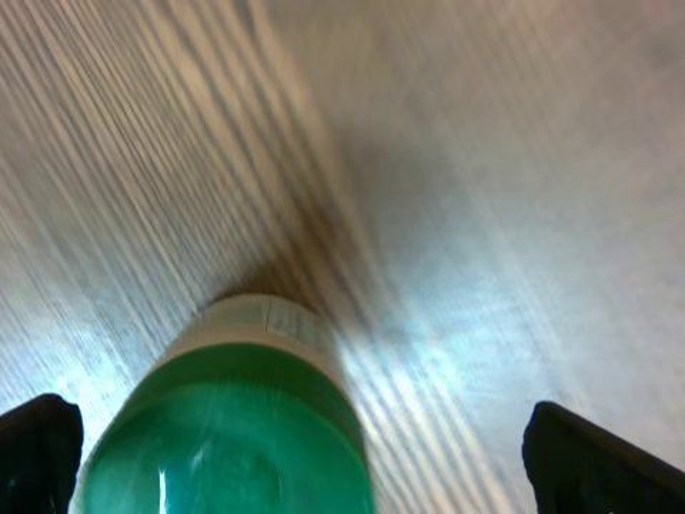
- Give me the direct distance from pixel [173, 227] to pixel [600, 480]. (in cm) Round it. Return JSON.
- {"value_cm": 15}
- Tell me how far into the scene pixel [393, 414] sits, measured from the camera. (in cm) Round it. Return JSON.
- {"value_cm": 19}
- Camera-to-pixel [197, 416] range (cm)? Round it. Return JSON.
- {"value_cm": 9}
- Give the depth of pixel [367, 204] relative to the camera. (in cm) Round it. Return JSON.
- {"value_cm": 17}
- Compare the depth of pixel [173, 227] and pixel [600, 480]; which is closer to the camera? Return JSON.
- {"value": "pixel [600, 480]"}
